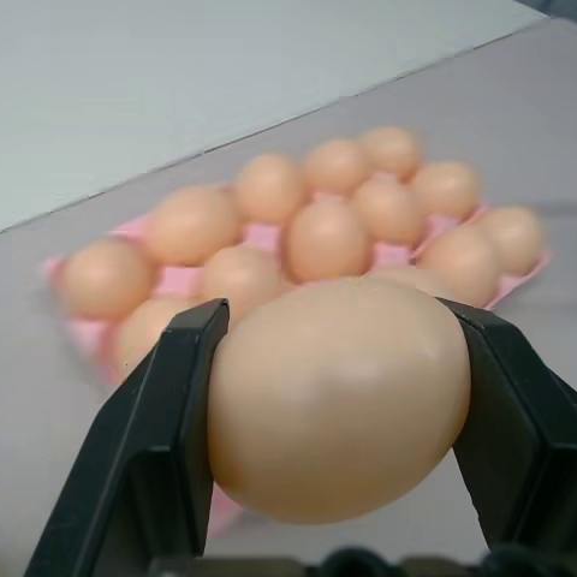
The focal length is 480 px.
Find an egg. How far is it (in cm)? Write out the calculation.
Location: (341, 384)
Opposite edges: (209, 400), (468, 400)
Size in the image = 468 − 209 = 259 px
Physical size ≈ 4.2 cm
Depth = focal length × physical size / size in the image = 480 × 4.2 / 259 = 7.8 cm
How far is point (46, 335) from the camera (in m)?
0.198
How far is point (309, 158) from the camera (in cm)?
25.0
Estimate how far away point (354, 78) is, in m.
0.372
